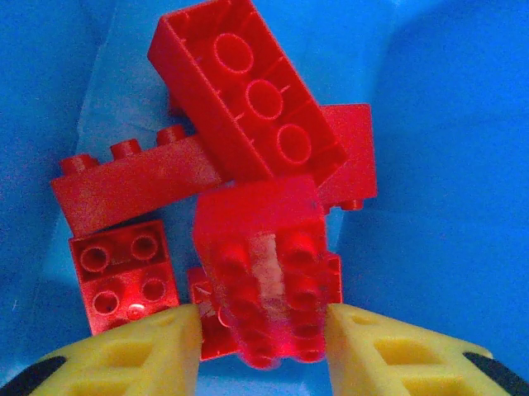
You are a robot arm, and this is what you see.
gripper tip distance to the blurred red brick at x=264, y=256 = 2.6 centimetres
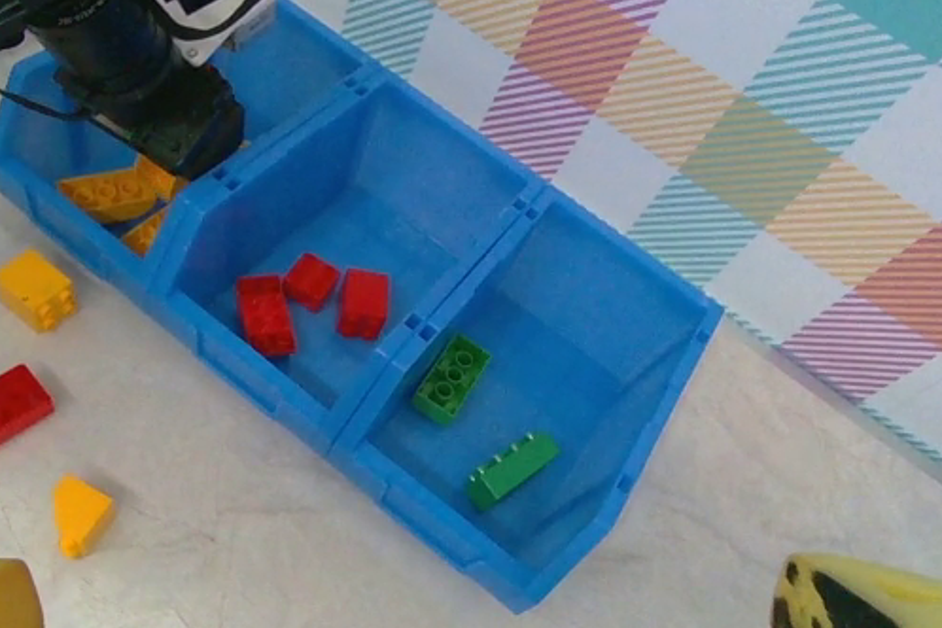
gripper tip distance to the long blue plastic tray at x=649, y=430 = 38.6 centimetres
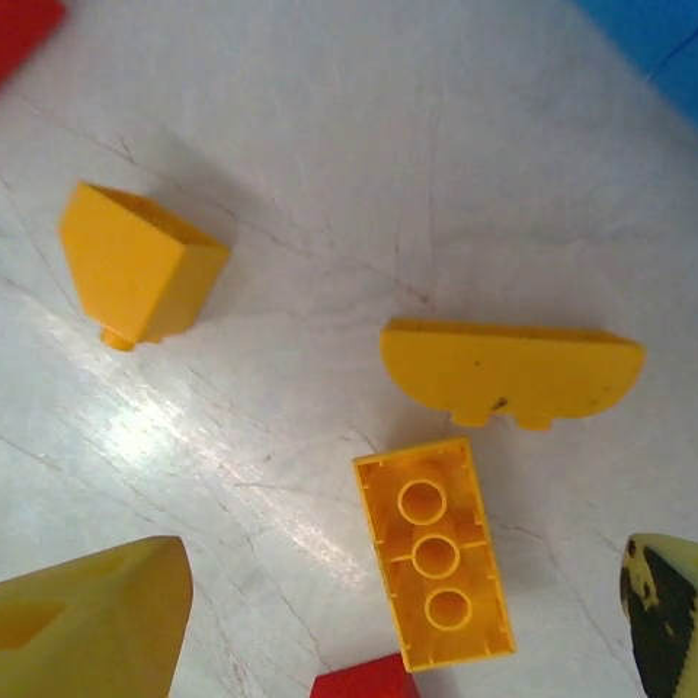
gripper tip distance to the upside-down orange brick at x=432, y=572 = 6.9 centimetres
